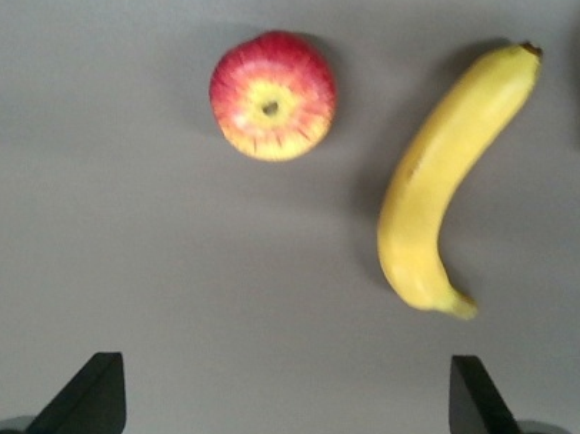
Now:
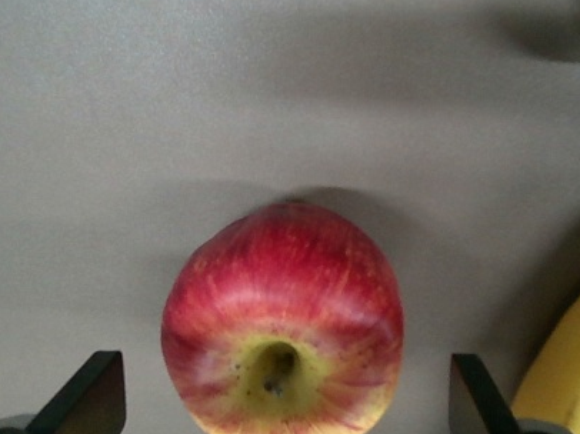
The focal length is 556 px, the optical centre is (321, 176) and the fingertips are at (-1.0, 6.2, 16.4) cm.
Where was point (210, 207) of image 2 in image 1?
[228, 37]
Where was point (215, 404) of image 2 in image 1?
[237, 120]
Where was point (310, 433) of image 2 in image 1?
[284, 136]
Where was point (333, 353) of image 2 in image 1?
[299, 94]
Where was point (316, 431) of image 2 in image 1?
[287, 136]
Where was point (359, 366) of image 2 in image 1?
[311, 102]
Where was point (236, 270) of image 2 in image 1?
[255, 49]
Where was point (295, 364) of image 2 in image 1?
[278, 107]
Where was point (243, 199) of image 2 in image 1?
[247, 33]
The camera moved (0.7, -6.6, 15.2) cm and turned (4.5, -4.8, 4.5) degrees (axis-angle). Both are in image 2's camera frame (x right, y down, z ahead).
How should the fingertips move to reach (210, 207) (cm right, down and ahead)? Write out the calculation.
Same point in image 1: (228, 37)
Lens distortion: small
With the camera's turn undone = (228, 37) rotated by (-4.5, 4.8, -4.5) degrees = (268, 90)
Disparity in y = 90 − 207 = -117 px
Pixels from centre = 90 − 176 = -86 px
Depth = (focal length × move down − pixels from centre × move ahead) / disparity = (556 × (-6.6) − (-86) × 15.2) / (-117) = (-3669.6 − (-1307.2)) / (-117) = -2362.4 / (-117) = 20.2 cm
Right of the camera = (x − centre x) × depth / focal length = (210 − 321) × 20.2 / 556 = -4.0 cm
Down from the camera = (y − centre y) × depth / focal length = (207 − 176) × 20.2 / 556 = 1.1 cm
From the fingertips = (right, down, depth) − fingertips = (-4.0, 1.1, 20.2) − (-1.0, 6.2, 16.4) = (-3.0, -5.1, 3.8) cm
Between the fingers? no
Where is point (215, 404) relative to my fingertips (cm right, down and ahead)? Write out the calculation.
Same point in image 1: (237, 120)
Lens distortion: small
With the camera's turn undone = (237, 120) rotated by (-4.5, 4.8, -4.5) degrees = (282, 169)
Disparity in y = 169 − 404 = -235 px
Pixels from centre = 169 − 176 = -7 px
Depth = (focal length × move down − pixels from centre × move ahead) / disparity = (556 × (-6.6) − (-7) × 15.2) / (-235) = (-3669.6 − (-106.4)) / (-235) = -3563.2 / (-235) = 15.2 cm
Right of the camera = (x − centre x) × depth / focal length = (215 − 321) × 15.2 / 556 = -2.9 cm
Down from the camera = (y − centre y) × depth / focal length = (404 − 176) × 15.2 / 556 = 6.2 cm
From the fingertips = (right, down, depth) − fingertips = (-2.9, 6.2, 15.2) − (-1.0, 6.2, 16.4) = (-1.9, 0.0, -1.2) cm
Between the fingers? yes
